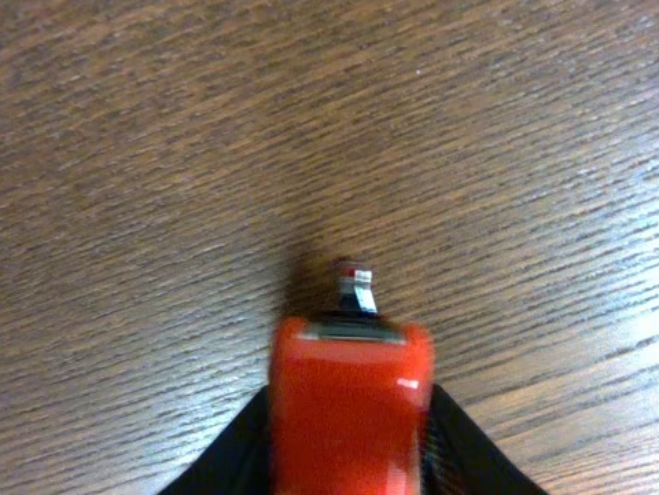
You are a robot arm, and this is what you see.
**Quick one: depth of the point at (199, 136) in inches? A rough figure will do. Don't use digits.**
Three inches

**What is the direct line distance between the point at (440, 226) and the point at (199, 136) in inches? A rough figure will do. Don't use digits.**
Two inches

**The point at (332, 345) is how far from the camera in inches? A rough figure will do. Don't use digits.**
Three inches

**how far away is the point at (301, 219) from the camera in this shot
Report lengths in inches. A rough figure will do. Don't use digits.**
Three inches

